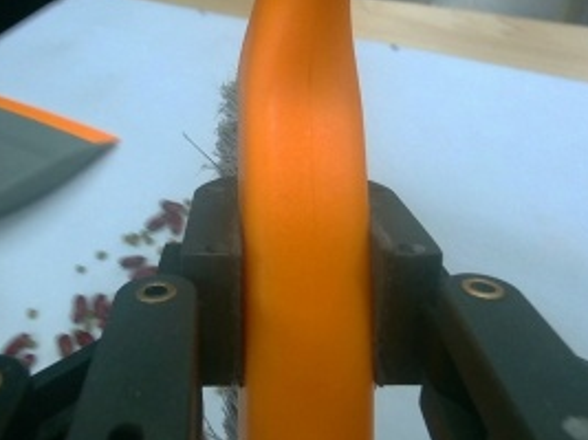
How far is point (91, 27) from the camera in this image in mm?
474

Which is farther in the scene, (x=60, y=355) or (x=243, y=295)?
(x=60, y=355)

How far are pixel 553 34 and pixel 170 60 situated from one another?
0.306 m

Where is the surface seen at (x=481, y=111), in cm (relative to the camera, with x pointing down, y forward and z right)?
(-6.9, 31.4, 11.8)

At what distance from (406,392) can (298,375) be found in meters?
0.140

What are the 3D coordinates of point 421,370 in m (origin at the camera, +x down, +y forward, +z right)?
(0.026, 0.083, 0.022)

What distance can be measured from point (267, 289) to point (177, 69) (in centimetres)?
36.1

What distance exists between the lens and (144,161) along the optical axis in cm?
32.5

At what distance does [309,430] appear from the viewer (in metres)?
0.080

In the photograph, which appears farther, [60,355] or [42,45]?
[42,45]

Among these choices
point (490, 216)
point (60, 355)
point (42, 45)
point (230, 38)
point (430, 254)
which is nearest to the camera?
point (430, 254)

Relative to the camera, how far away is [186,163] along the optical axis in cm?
31.8

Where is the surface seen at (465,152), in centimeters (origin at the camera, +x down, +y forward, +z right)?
(-4.0, 29.2, 10.1)

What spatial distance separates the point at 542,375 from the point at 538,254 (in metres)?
0.203

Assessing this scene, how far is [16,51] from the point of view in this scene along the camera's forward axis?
46.3 centimetres

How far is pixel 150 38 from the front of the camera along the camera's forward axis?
0.441 metres

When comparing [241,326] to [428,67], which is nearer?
[241,326]

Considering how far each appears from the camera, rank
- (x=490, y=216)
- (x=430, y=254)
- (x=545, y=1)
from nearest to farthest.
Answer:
(x=430, y=254), (x=490, y=216), (x=545, y=1)

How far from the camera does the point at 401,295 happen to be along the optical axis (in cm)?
8.0

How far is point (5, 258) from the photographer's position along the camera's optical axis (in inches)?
11.15

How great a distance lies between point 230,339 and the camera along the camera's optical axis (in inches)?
3.09

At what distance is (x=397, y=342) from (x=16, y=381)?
5.8 cm

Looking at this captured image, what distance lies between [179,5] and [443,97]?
0.317m
